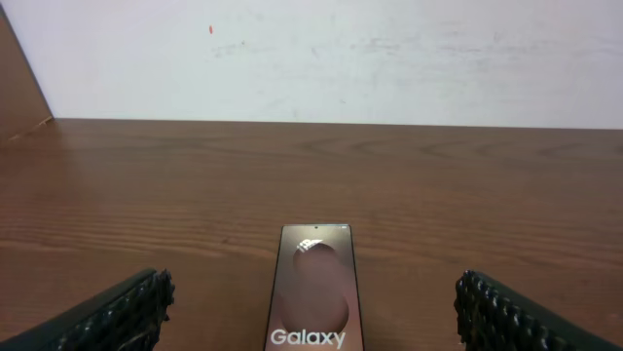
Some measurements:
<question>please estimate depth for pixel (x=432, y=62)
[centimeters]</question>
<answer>55.7</answer>
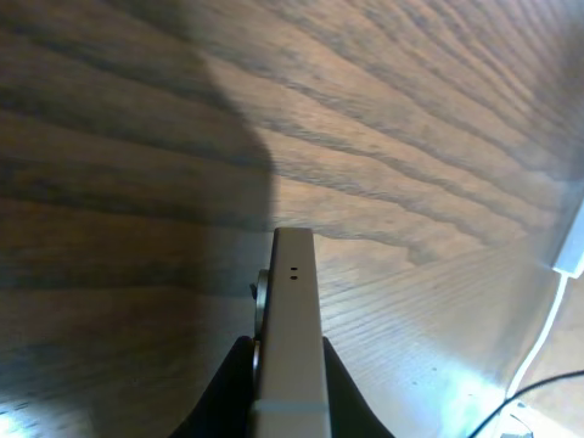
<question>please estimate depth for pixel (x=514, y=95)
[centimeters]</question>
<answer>19.2</answer>
